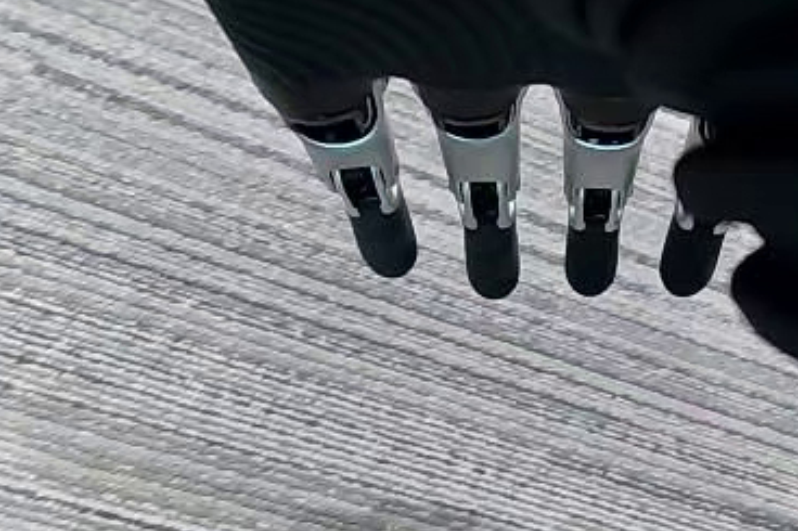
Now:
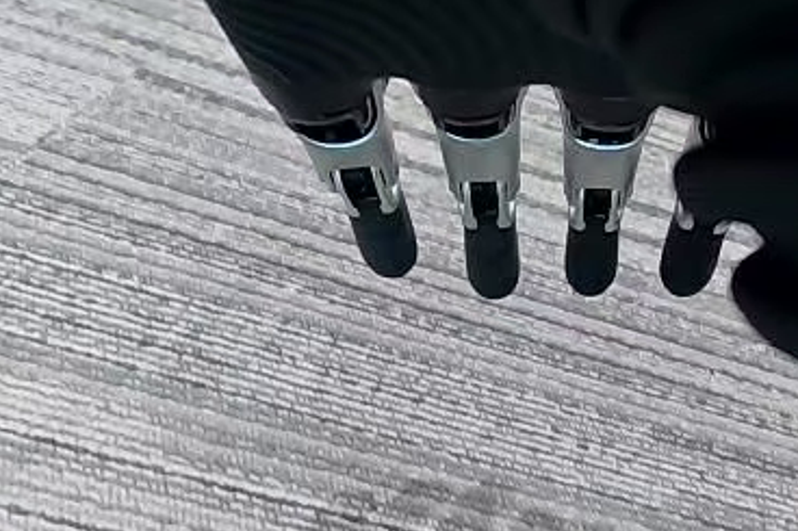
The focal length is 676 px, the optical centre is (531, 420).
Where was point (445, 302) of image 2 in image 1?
[349, 321]
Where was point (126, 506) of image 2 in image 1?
out of view
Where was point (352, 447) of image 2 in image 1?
[238, 471]
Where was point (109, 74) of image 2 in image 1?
[5, 70]
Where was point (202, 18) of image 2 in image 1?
[112, 11]
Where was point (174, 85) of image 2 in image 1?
[75, 83]
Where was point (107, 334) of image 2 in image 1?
out of view
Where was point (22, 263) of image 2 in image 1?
out of view
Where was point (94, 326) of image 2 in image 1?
out of view
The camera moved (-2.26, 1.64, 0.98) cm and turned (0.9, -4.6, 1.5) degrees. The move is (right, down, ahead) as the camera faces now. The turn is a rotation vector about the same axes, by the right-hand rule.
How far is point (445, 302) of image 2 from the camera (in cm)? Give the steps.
Same point in image 1: (349, 321)
Lens distortion: small
Without the rotation = (349, 321) rotated by (-0.9, 4.6, -1.5) degrees = (404, 338)
Parallax in x = 404 - 445 = -41 px
Pixels from centre = 404 - 531 = -127 px
Depth = (focal length * move right - pixels from centre * move ahead) / parallax = (676 * (-2.26) - (-127) * 0.98) / (-41) = (-1527.76 - (-124.46)) / (-41) = -1403.3 / (-41) = 34.2 cm
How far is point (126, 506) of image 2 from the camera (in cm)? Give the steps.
Same point in image 1: out of view, so can't triangulate
Depth: about 23.2 cm
